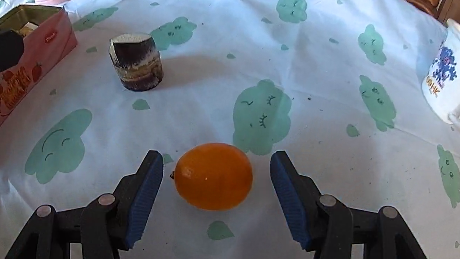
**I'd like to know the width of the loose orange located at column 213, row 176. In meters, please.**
I'd put it at 0.042m.

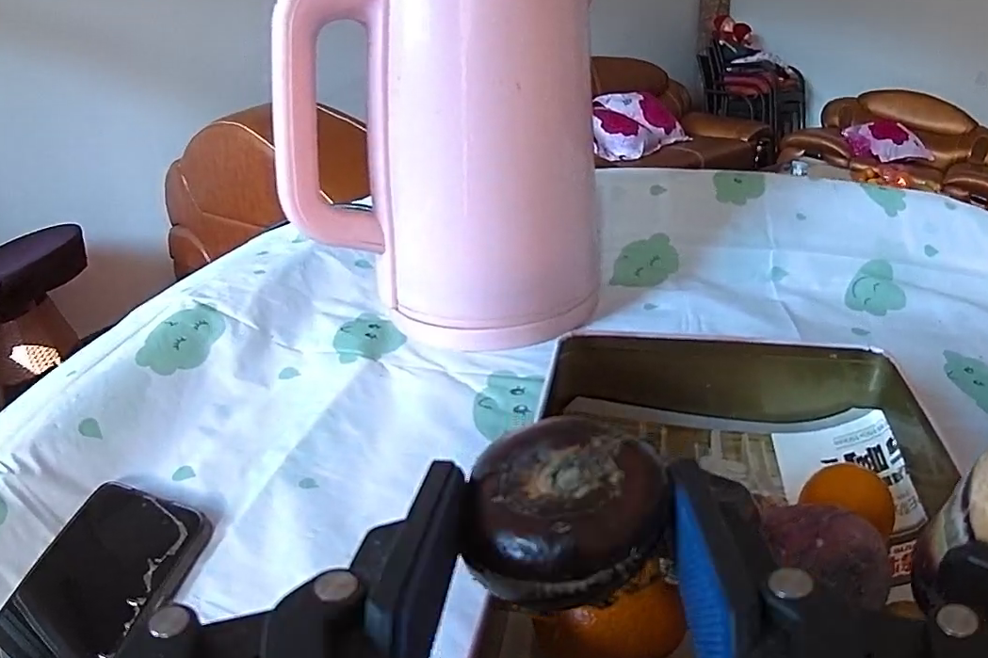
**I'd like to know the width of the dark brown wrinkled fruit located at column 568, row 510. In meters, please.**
I'd put it at 0.039m.

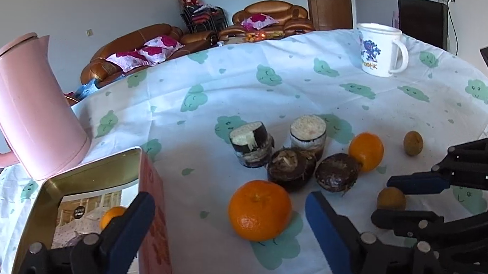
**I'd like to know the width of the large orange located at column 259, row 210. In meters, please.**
I'd put it at 0.045m.

